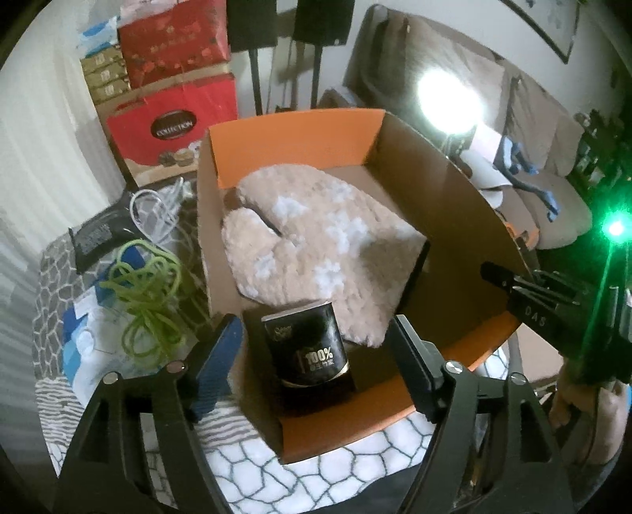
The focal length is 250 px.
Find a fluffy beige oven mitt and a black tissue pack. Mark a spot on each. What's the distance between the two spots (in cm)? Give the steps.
Fluffy beige oven mitt: at (316, 253), depth ≈ 20.7 cm
Black tissue pack: at (306, 348), depth ≈ 15.8 cm
Difference across the image ≈ 6.5 cm
Depth difference = 20.7 - 15.8 = 4.9 cm
Distance = √(difference across the image² + depth difference²) = √(6.5² + 4.9²) = 8.1 cm
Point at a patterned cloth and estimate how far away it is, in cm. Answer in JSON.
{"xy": [339, 458], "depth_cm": 14.7}
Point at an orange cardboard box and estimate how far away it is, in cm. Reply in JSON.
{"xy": [292, 150], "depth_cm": 28.6}
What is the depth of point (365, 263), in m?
0.213
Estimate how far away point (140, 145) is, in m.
0.441
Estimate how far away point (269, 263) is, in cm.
19.9
